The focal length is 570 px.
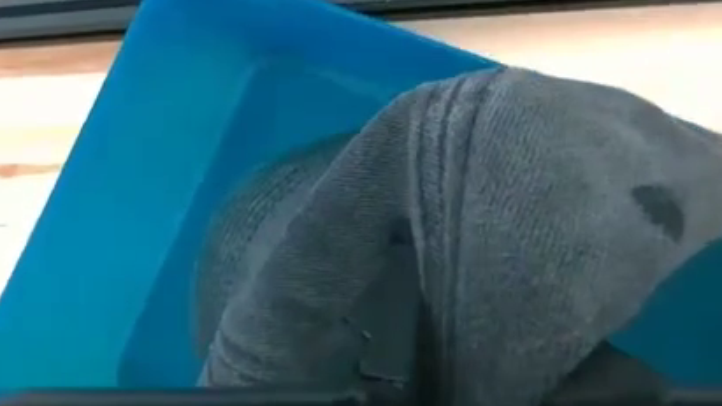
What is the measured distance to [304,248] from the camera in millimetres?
102

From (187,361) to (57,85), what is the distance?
0.158 m

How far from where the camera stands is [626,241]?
0.273 ft

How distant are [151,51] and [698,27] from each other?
0.687 ft

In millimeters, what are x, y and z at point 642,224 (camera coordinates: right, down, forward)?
(43, 3, 86)

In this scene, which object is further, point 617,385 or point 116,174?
point 116,174

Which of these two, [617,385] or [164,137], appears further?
[164,137]

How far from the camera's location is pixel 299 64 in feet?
0.846

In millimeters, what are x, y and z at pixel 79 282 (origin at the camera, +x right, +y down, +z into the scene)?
(-107, 30, 224)

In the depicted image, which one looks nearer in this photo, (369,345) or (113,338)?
(369,345)

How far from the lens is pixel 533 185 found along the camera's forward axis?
0.084 meters

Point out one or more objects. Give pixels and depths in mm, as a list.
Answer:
- dark grey hat (476, 206): 84 mm

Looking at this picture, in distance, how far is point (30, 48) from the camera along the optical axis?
0.992 ft

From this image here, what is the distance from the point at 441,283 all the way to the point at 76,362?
8.14 inches

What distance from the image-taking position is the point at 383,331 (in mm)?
70

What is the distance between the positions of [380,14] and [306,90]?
0.048 m

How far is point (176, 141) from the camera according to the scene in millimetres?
238

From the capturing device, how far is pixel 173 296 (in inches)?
10.09
